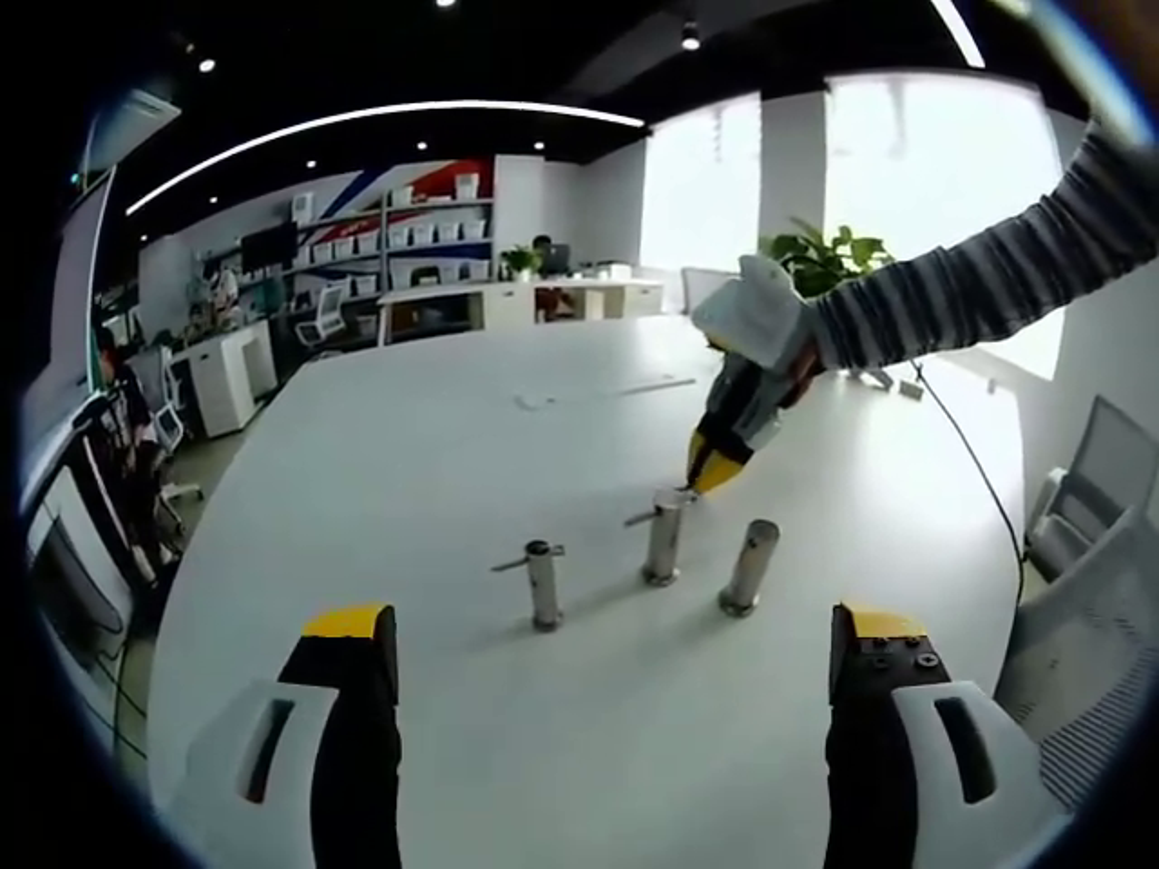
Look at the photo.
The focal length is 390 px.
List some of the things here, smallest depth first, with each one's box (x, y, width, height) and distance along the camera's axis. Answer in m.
1. metal pin: [491, 540, 74, 92], 0.180 m
2. metal cylinder: [719, 520, 62, 97], 0.214 m
3. metal cylinder: [641, 491, 47, 96], 0.238 m
4. green potted plant: [759, 219, 136, 80], 0.726 m
5. green potted plant: [500, 246, 41, 36], 3.091 m
6. white office chair: [295, 284, 51, 64], 3.244 m
7. white storage box: [357, 230, 23, 25], 3.665 m
8. white storage box: [353, 275, 24, 24], 3.862 m
9. white storage box: [411, 223, 24, 23], 4.003 m
10. white storage box: [455, 174, 25, 27], 4.096 m
11. white storage box: [438, 221, 22, 22], 4.196 m
12. white storage box: [464, 219, 23, 22], 4.430 m

